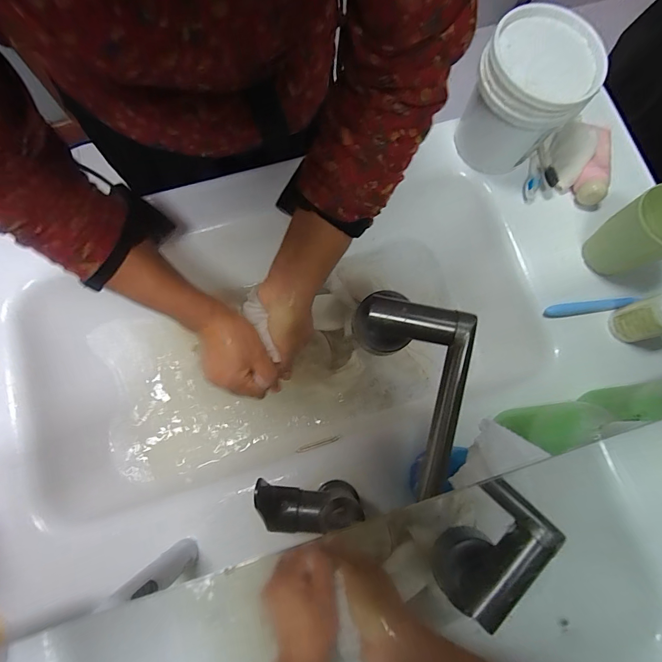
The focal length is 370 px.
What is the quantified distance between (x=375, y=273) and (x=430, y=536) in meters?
0.380

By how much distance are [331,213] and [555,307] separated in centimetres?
33.0

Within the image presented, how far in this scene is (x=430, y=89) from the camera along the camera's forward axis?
0.288 meters

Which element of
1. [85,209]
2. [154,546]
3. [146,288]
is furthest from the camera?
[154,546]

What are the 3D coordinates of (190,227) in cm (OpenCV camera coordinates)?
(-18.8, -13.7, 48.8)

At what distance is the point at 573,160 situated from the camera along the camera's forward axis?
50.3 centimetres

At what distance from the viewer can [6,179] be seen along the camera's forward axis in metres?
0.271

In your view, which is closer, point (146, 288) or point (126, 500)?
point (146, 288)

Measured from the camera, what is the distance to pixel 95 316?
20.95 inches

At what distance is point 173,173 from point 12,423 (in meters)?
0.371

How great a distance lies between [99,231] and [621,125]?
0.710m

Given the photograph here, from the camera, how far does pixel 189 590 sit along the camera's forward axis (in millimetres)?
474

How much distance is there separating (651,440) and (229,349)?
0.526 metres

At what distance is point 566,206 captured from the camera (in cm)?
52.5

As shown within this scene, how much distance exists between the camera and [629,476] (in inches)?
18.08

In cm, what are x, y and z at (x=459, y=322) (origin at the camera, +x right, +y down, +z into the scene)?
(8.9, -0.6, 25.6)

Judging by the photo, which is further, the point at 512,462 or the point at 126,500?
the point at 126,500

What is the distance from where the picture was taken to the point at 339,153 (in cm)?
32.3

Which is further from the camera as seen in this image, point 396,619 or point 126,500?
point 126,500

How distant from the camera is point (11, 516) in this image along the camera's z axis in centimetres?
39.6

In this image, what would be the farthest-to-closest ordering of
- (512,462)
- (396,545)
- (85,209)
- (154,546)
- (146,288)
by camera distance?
(396,545), (154,546), (146,288), (85,209), (512,462)

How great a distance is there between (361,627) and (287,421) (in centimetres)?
25.5

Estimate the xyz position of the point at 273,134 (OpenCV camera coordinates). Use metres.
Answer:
(-0.069, -0.231, 0.438)
